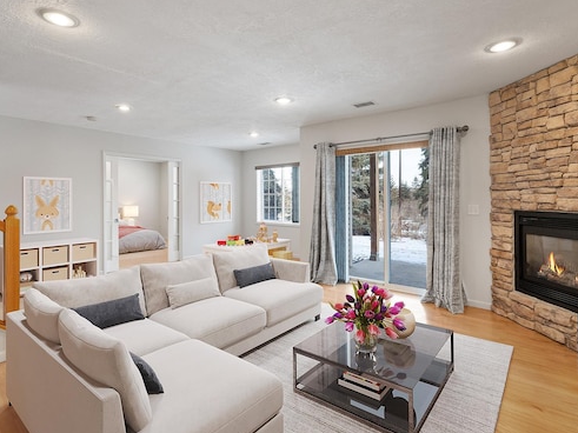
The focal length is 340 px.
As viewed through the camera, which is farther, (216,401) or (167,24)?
(167,24)

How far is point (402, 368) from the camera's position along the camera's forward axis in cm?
210

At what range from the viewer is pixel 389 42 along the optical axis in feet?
8.86

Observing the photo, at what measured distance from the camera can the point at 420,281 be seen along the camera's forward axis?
487 cm

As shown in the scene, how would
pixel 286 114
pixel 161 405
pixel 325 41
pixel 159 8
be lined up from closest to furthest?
pixel 161 405
pixel 159 8
pixel 325 41
pixel 286 114

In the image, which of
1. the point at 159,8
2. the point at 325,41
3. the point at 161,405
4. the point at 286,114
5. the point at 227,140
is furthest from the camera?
the point at 227,140

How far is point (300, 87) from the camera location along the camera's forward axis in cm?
374

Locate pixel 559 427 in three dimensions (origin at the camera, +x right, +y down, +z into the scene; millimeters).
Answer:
(1609, 1254, 1989)

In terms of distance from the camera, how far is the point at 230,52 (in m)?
2.87

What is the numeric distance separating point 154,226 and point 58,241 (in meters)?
5.04

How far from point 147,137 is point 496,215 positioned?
5.79 metres

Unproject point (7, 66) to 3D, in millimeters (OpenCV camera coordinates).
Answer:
(-2549, -1361, 3167)

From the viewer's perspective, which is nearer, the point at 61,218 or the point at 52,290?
the point at 52,290

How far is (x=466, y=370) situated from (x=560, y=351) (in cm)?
104

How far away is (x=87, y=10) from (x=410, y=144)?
3816 mm

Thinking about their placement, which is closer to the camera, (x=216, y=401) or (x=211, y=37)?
(x=216, y=401)

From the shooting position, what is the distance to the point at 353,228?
18.0ft

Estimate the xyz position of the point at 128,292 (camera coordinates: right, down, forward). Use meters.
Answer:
(-1.25, 0.59, 2.68)

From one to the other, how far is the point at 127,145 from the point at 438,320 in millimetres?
5728

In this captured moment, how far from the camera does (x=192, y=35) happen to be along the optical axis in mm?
2590

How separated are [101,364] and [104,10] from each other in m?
2.16

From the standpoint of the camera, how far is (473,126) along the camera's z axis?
4.13 meters

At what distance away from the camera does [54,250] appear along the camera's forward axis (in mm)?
5064
